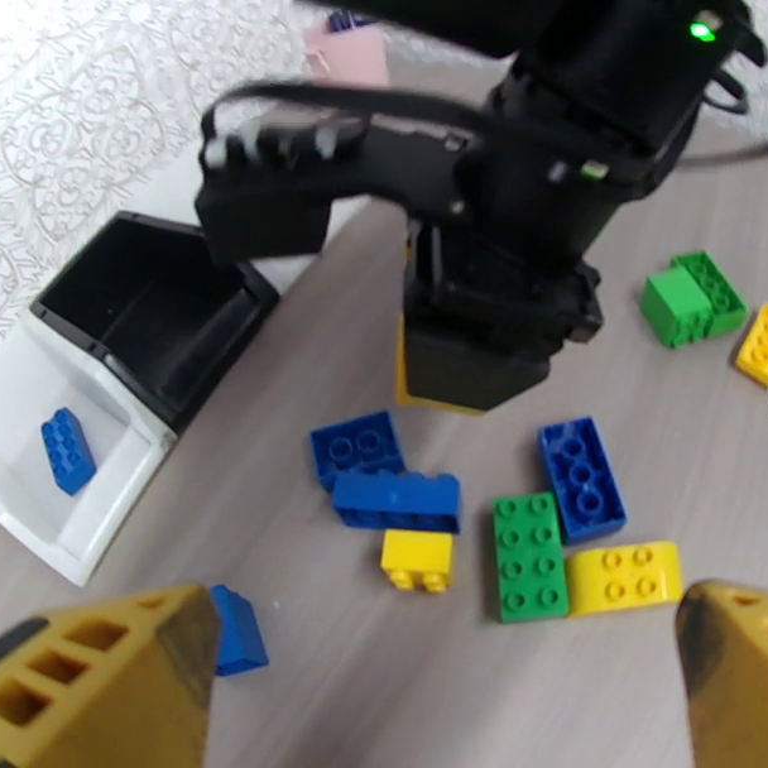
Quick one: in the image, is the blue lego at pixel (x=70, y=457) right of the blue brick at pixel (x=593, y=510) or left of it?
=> left
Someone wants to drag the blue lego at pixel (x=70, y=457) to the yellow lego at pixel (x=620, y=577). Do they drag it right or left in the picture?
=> right
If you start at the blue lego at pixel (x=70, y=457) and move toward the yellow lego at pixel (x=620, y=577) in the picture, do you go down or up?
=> down
